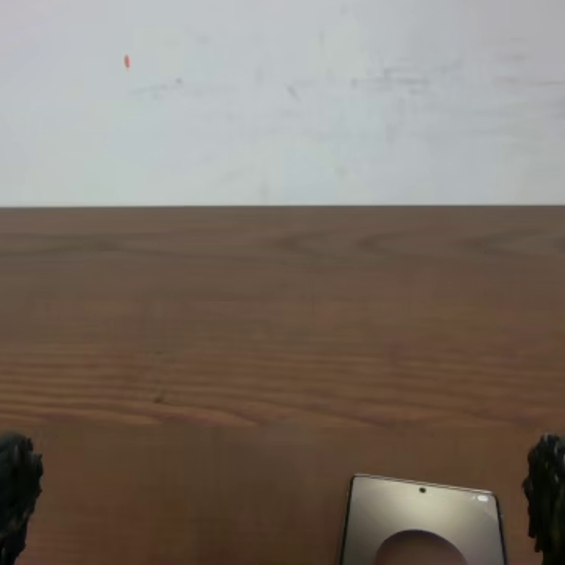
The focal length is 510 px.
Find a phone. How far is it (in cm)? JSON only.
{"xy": [418, 523], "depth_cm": 25.3}
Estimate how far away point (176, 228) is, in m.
0.581
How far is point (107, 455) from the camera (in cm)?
30.6
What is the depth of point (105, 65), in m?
0.550
